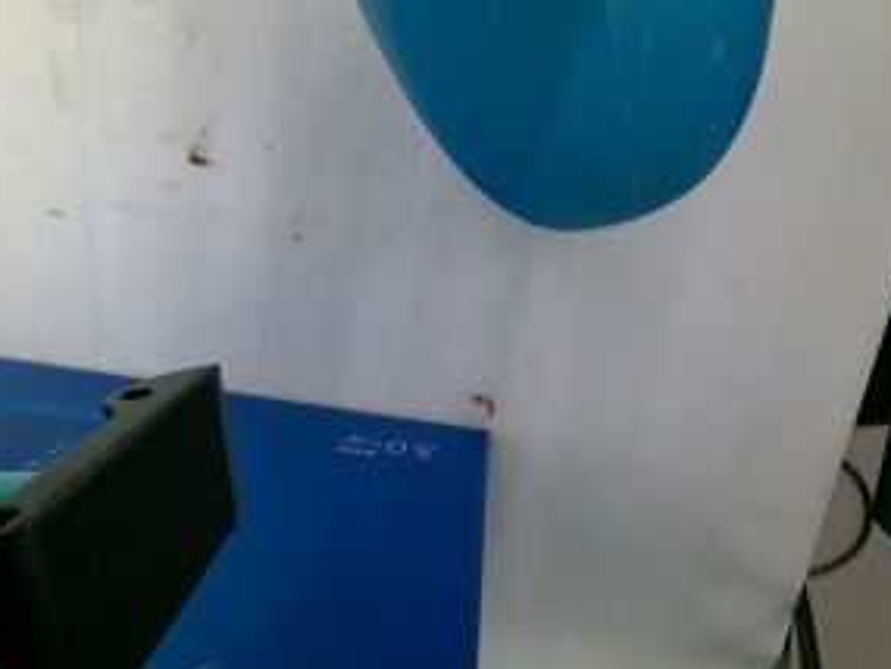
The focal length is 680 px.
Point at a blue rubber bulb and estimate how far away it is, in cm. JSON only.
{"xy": [579, 98], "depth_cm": 8.1}
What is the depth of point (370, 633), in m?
0.155
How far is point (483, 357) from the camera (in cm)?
26.1
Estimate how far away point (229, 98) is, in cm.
23.5
